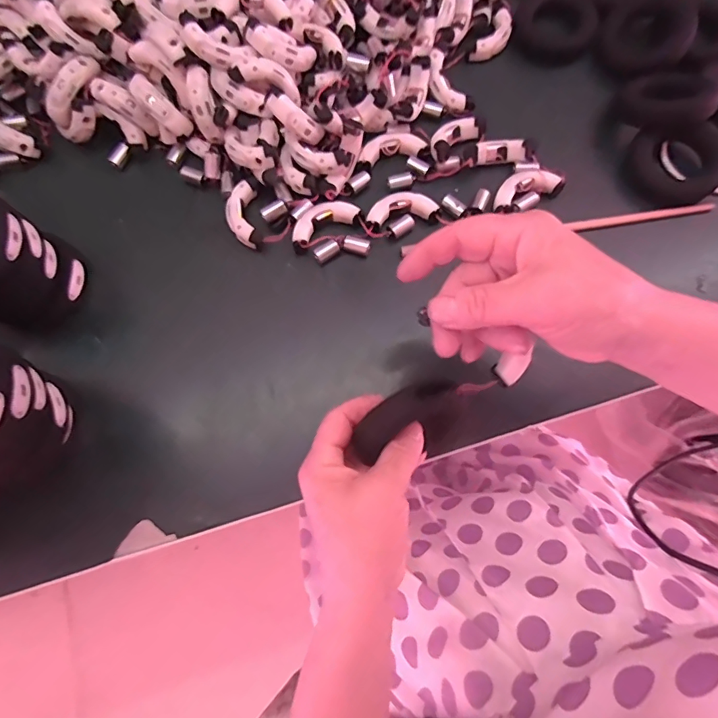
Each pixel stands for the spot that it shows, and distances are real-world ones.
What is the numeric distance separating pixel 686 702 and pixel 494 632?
0.476 ft

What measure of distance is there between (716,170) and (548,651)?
372 millimetres

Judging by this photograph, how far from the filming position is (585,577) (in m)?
0.33

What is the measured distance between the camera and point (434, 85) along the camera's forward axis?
394mm

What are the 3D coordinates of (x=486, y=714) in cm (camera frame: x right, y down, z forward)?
(7.8, 21.9, 29.3)

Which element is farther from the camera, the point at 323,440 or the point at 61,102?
the point at 61,102

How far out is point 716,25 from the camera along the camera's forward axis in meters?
0.41

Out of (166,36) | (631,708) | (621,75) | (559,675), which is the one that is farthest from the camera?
(621,75)

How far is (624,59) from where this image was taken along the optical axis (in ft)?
1.34

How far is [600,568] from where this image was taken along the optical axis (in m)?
0.33

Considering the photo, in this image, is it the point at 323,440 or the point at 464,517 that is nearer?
the point at 323,440

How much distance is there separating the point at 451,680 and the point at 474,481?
217 mm

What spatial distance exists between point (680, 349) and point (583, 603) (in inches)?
7.40

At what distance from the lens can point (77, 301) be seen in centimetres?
35.5

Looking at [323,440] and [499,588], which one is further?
[499,588]

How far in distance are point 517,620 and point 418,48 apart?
0.45m

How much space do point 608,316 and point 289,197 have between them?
257mm

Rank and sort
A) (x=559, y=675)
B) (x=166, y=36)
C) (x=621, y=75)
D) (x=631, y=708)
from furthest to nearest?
(x=621, y=75) > (x=166, y=36) > (x=559, y=675) > (x=631, y=708)

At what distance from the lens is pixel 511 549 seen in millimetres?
373

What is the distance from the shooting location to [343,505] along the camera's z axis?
24.7 cm

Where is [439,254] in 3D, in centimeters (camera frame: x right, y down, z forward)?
(4.3, -5.6, 25.5)

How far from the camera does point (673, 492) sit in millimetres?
849

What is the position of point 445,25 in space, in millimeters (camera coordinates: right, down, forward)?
(76, -291, 415)
